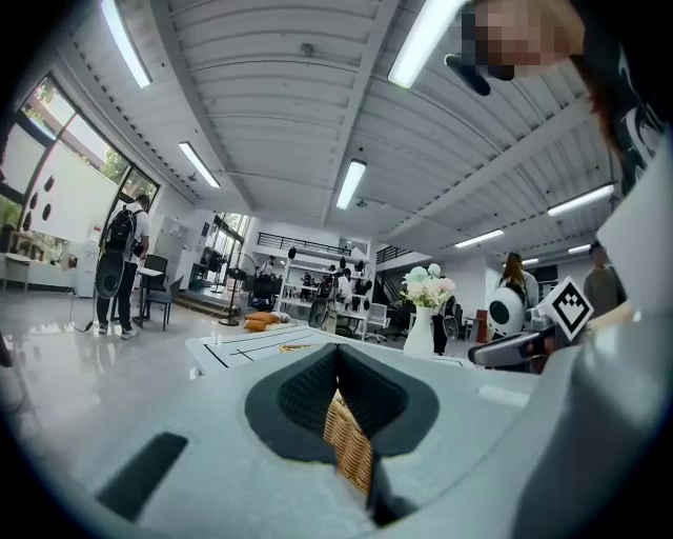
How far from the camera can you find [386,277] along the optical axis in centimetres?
507.4

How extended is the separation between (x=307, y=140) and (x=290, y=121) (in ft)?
1.17

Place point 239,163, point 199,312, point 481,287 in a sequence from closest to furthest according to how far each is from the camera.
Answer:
point 239,163 → point 199,312 → point 481,287

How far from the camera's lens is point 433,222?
10.976ft

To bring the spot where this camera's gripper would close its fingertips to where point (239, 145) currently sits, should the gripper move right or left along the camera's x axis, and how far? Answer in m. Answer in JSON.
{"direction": "left", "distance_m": 1.569}

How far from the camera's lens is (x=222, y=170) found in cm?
226.7

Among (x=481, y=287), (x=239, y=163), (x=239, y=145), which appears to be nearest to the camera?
(x=239, y=145)

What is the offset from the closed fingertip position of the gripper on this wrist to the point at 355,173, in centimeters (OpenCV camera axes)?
(24.2, -128.0, 180.9)

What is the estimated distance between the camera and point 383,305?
11.416 ft

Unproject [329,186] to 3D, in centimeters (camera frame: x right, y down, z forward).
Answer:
(-12.9, -138.5, 261.0)

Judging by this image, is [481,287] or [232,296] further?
[481,287]

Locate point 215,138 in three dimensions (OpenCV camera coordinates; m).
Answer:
(-1.873, -1.962, 1.678)

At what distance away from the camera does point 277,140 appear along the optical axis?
1.87 m

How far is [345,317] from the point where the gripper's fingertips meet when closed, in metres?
2.83

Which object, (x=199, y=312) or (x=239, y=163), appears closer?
(x=239, y=163)

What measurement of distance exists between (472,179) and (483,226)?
5.940 ft

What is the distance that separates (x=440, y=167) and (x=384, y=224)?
2.20 metres

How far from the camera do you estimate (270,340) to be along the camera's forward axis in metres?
0.52

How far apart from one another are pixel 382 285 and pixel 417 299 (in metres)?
4.66

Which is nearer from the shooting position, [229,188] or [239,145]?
[239,145]

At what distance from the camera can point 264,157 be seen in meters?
2.21

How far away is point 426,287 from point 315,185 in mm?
2908

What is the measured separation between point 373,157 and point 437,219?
2.19 metres

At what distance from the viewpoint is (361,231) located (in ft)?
14.37

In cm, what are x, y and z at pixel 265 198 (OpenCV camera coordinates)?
(-173.7, -164.2, 350.6)

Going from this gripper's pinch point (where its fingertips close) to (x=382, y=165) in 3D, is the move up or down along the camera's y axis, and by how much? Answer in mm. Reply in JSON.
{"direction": "up", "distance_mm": 1585}

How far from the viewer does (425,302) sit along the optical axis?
0.48 meters
